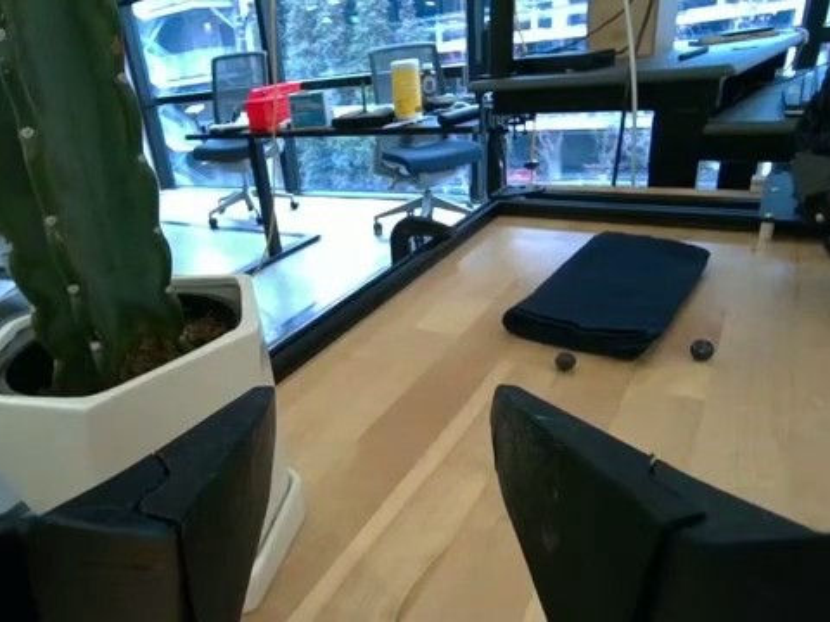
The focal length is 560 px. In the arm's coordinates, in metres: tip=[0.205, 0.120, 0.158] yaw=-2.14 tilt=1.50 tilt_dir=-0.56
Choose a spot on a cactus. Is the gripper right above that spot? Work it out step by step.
Cactus: at (56, 173)
Going straight down, the gripper lands: below the image
Offset right in the image ~ -0.113 m
Offset up in the image ~ 0.120 m
Image right, in the arm's axes = (cos(yaw), sin(yaw)) = (cos(-2.14), sin(-2.14)) = (-0.539, -0.842)
Image up, in the arm's axes = (-sin(yaw), cos(yaw)) = (0.842, -0.539)
Move = offset right * image right + offset up * image up = -0.113 * (-0.539, -0.842) + 0.120 * (0.842, -0.539) = (0.162, 0.030) m
Target = tip + move = (0.205, 0.120) + (0.162, 0.030) = (0.367, 0.150) m
Length of the move = sqrt(0.162**2 + 0.030**2) = 0.165 m
Lined up (within 0.02 m)? 0.165 >= 0.02, so no
